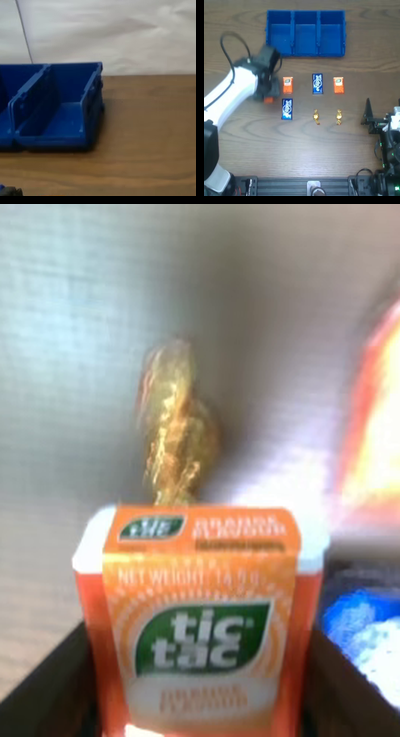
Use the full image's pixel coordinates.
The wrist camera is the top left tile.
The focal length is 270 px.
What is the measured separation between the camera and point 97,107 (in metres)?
0.428

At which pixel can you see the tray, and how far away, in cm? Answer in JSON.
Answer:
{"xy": [54, 126], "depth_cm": 45.5}

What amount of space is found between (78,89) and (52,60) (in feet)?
0.477

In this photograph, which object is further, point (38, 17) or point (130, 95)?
point (38, 17)

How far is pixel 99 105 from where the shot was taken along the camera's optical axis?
0.446 metres

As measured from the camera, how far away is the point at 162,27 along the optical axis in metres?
0.525

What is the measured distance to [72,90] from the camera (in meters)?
0.502

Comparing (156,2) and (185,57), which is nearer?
(156,2)

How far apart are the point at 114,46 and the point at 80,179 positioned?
0.314 m

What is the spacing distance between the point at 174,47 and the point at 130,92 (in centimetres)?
13.4

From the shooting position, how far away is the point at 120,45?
22.08 inches

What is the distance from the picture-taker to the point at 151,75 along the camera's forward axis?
1.932ft

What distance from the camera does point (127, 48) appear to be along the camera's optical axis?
56.1 centimetres

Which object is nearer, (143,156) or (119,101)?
(143,156)

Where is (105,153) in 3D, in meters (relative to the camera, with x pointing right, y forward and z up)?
(0.011, 0.379, -0.079)

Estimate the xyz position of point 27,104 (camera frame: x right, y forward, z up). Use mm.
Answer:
(-98, 402, -10)

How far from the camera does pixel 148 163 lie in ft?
1.134

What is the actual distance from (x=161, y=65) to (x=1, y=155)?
0.351 m
